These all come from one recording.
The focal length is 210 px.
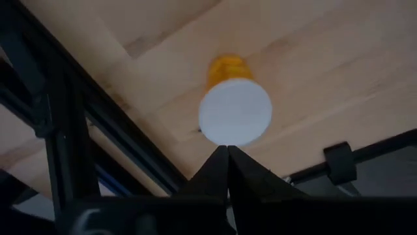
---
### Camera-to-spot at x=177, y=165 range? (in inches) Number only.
9.6

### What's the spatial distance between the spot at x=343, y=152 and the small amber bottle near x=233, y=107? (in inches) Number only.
6.3

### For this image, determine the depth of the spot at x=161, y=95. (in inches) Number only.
7.8

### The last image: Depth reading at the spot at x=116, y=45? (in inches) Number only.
6.8

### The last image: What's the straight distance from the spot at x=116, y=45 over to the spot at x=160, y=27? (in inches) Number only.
1.6

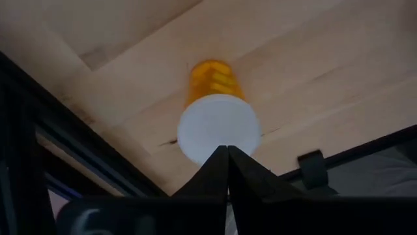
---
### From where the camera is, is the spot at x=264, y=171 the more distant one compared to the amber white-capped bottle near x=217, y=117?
No.

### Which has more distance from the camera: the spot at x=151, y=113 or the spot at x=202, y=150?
spot at x=151, y=113

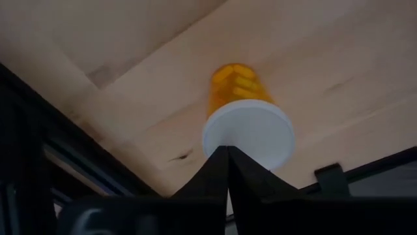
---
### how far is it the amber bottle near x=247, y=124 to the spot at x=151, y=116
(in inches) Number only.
3.4

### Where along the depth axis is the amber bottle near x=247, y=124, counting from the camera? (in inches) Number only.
4.0

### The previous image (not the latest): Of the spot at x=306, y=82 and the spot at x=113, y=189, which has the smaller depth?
spot at x=306, y=82

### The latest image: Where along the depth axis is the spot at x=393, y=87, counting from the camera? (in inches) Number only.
5.8

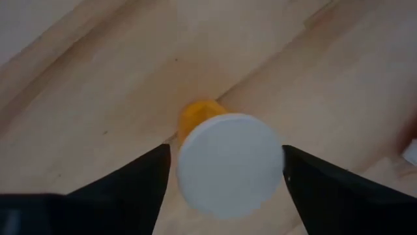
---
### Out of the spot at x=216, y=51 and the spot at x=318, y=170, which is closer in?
spot at x=318, y=170

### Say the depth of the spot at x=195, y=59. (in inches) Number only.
5.4

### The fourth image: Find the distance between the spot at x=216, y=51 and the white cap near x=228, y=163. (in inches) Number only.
3.2

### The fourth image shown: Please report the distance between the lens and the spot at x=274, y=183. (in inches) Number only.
3.5

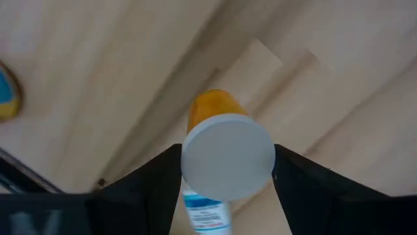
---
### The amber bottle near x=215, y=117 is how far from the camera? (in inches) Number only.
3.7

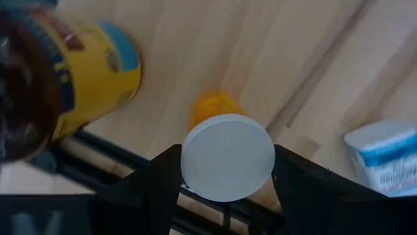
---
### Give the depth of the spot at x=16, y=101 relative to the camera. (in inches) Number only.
3.0

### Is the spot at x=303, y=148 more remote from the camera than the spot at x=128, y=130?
Yes.

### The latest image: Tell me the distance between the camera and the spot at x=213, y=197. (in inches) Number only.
4.0

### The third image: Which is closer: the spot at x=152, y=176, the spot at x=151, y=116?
spot at x=151, y=116

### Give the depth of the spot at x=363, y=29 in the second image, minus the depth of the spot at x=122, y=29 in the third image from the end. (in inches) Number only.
1.1

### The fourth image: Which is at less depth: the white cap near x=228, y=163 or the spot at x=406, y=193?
white cap near x=228, y=163

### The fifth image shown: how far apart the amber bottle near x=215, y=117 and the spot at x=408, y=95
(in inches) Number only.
9.6

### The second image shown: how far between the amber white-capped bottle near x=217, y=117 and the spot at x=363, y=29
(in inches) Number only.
5.2

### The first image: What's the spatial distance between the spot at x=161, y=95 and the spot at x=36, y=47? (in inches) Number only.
3.9

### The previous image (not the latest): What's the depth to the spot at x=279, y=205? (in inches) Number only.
11.0

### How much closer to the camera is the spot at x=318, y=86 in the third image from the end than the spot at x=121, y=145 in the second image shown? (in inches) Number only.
1.9

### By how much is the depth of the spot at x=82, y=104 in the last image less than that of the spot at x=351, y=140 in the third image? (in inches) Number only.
2.8

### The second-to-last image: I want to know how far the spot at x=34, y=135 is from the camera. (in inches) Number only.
9.6

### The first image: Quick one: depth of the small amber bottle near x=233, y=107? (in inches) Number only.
5.0

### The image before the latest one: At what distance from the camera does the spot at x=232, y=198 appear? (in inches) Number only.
4.1

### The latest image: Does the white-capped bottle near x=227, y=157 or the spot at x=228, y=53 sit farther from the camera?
spot at x=228, y=53

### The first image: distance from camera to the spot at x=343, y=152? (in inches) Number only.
8.7

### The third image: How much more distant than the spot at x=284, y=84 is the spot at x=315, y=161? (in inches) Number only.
1.5

